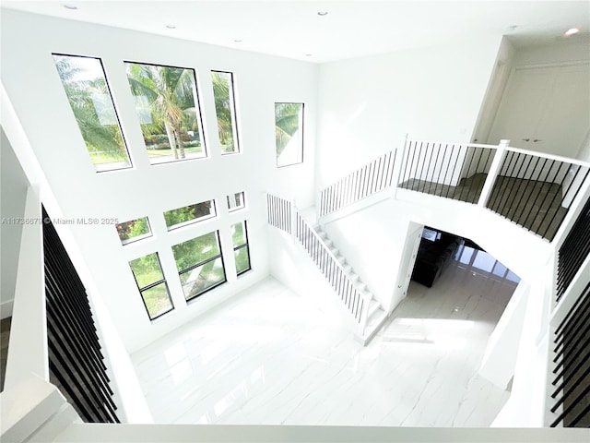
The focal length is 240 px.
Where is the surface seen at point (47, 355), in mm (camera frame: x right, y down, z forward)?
(-851, 461, 838)

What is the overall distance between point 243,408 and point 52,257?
378 cm

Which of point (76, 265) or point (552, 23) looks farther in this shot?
point (552, 23)

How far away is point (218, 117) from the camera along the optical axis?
16.2 ft

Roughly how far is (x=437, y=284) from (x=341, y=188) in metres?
3.69

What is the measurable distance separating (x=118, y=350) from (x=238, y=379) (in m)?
2.51

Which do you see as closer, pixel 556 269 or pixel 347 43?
pixel 556 269

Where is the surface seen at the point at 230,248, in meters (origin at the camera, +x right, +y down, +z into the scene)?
(-1.56, 0.65, 5.84)

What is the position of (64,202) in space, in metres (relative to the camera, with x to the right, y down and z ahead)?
(-3.30, -0.27, 3.50)

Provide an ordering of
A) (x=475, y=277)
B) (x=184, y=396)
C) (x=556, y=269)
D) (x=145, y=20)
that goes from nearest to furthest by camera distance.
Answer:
(x=556, y=269) → (x=145, y=20) → (x=184, y=396) → (x=475, y=277)

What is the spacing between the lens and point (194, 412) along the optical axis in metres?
4.00

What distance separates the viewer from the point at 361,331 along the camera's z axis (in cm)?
500

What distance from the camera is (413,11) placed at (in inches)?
113

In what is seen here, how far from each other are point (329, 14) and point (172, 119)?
3057 millimetres

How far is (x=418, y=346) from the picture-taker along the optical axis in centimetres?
498

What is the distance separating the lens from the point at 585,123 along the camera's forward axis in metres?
4.44

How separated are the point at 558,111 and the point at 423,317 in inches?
192

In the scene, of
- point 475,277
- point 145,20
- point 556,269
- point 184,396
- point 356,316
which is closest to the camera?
point 556,269

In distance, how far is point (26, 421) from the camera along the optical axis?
54 centimetres

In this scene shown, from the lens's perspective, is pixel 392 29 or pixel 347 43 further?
pixel 347 43

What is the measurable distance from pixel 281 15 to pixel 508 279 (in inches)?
324

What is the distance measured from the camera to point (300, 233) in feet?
18.5

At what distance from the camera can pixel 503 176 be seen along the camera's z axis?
5125 mm
